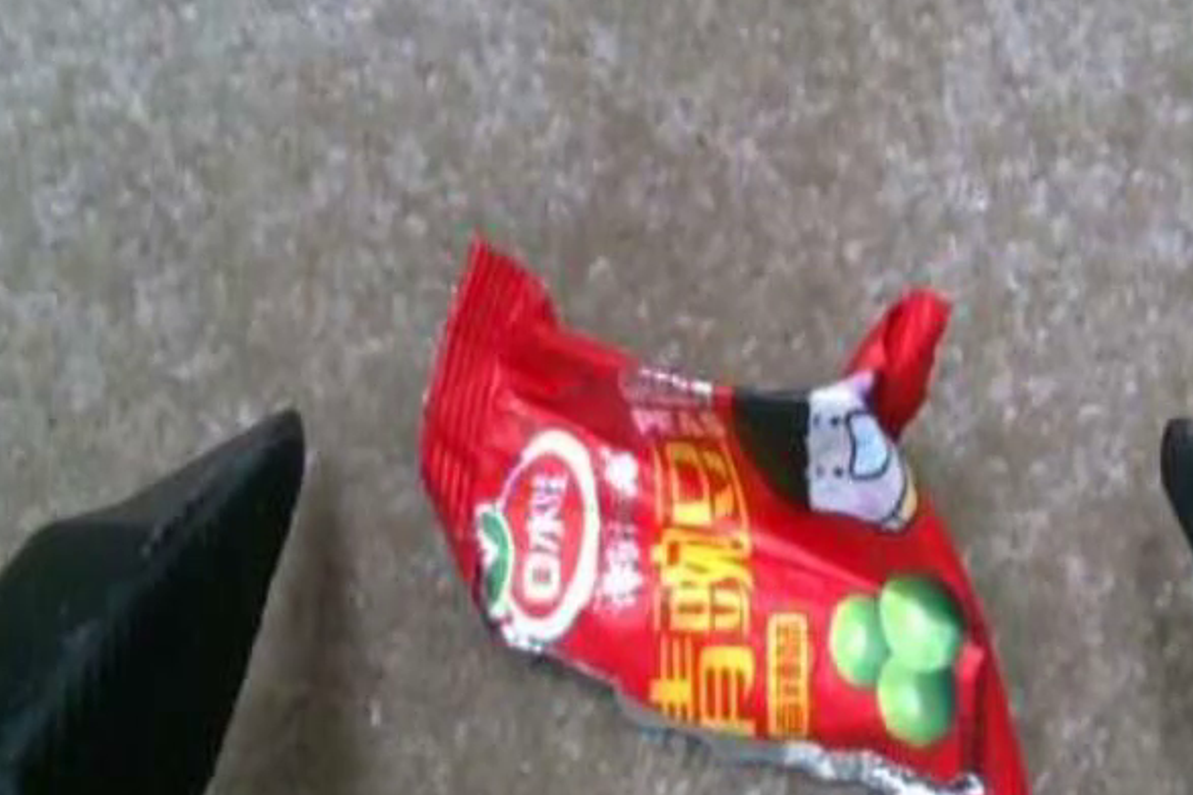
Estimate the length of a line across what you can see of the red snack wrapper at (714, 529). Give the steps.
True span ≈ 6.2 cm
Endpoints: (429, 498), (960, 556)
Apparent span = sqrt((960 - 429)^2 + (556 - 498)^2) = 534 px
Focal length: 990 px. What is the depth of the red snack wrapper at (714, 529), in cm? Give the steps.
Distance from the camera = focal length * true span / apparent span = 990 * 6.2 / 534 = 11.5 cm
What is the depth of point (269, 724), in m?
0.116
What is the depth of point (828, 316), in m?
0.144
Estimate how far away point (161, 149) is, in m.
0.143
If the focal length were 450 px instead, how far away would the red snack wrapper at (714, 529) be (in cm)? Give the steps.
Distance from the camera = focal length * true span / apparent span = 450 * 6.2 / 534 = 5.2 cm
